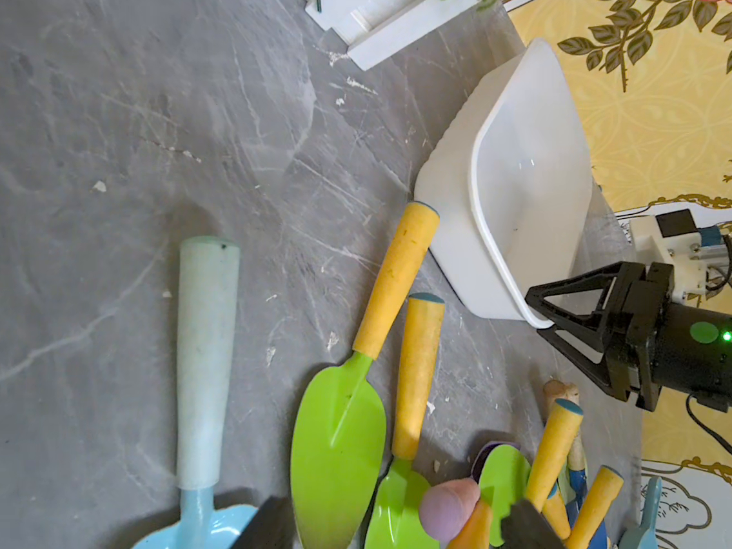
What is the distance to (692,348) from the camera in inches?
10.82

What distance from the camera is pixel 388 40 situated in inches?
11.21

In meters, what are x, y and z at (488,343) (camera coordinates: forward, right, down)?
(0.393, 0.114, 0.060)

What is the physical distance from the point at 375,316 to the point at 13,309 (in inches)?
6.89

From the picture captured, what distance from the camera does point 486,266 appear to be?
1.019ft

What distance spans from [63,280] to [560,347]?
35.0 cm

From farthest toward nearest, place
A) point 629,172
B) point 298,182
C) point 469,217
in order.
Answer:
point 629,172 → point 469,217 → point 298,182

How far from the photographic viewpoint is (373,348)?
0.892ft

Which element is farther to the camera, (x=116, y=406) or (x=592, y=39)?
(x=592, y=39)

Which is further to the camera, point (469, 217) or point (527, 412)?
point (527, 412)

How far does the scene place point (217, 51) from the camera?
0.23 meters

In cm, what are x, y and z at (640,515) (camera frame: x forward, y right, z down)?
(66.2, 43.8, 35.9)

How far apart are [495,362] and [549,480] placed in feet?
0.34

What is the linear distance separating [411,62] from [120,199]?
254 mm

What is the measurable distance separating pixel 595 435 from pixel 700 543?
0.31 metres

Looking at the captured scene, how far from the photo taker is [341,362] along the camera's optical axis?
27.2 cm

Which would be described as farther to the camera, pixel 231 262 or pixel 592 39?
pixel 592 39

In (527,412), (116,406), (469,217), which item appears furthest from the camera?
(527,412)

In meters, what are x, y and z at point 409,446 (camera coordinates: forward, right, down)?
(0.286, 0.030, 0.107)

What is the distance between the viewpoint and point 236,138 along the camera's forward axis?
0.772 ft

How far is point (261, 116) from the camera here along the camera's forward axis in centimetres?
24.8

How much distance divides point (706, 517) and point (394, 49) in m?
0.82

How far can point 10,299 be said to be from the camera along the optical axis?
6.48 inches
